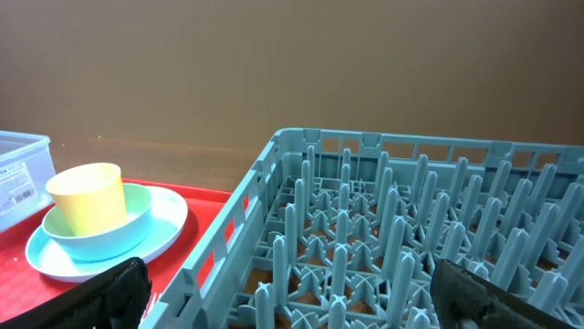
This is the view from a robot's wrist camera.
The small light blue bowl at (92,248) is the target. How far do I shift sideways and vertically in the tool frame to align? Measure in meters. 0.214 to the left; 0.144 down
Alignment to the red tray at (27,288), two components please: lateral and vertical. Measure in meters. 0.280 to the left; 0.180 down
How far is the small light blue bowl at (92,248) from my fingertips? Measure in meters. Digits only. 0.313
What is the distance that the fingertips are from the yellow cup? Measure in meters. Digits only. 0.334
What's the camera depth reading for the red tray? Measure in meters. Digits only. 0.313
